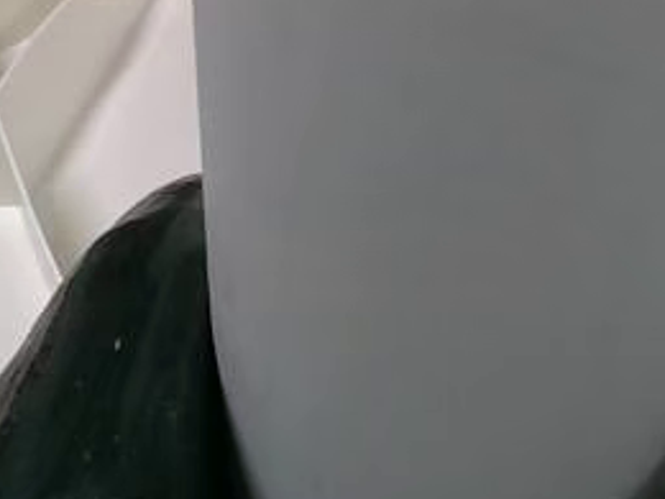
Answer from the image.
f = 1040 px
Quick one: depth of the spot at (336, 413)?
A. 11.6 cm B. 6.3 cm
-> B.
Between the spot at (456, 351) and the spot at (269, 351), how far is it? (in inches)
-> 0.5 in.
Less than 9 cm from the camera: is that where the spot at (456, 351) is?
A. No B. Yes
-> B.
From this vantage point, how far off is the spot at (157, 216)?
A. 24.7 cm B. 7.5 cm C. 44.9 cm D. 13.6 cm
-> B.
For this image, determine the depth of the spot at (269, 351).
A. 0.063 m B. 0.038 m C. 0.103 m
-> A.
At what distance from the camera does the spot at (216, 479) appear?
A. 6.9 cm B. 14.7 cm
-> A.
